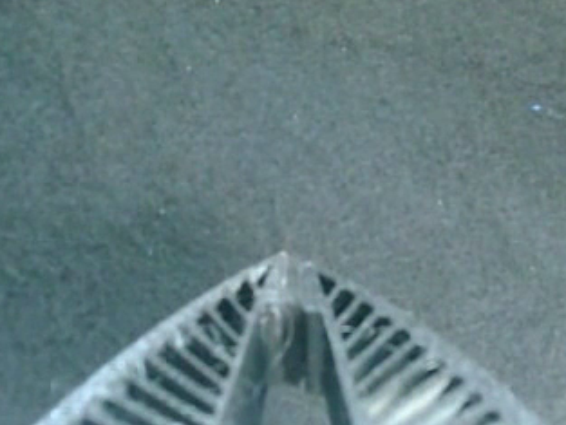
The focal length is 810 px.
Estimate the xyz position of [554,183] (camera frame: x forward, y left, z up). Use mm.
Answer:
(182, -62, 6)

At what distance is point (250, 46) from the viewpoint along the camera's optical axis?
19.1 centimetres

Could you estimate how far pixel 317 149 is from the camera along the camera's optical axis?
18.3cm

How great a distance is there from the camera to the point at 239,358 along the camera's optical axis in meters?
0.109

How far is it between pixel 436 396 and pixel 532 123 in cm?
10.6

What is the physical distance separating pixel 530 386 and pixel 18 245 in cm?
10.8

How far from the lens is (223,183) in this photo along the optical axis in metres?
0.180

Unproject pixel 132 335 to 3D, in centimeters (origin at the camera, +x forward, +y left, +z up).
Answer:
(16.8, 2.9, -2.4)

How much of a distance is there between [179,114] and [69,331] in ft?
0.169

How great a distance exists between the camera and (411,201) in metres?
0.179

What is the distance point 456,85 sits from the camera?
0.190 metres

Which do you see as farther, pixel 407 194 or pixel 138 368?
pixel 407 194

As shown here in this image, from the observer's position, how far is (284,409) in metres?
0.158

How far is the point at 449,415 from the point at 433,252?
0.082 m

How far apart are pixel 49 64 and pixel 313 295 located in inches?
3.85

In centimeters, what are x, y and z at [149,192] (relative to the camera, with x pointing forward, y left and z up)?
(17.8, 2.8, 0.4)

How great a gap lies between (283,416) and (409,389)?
0.062m

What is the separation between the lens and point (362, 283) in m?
0.173

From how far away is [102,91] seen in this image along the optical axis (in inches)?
7.31

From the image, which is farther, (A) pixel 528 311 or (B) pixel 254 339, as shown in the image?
(A) pixel 528 311

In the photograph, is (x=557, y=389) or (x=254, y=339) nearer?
(x=254, y=339)
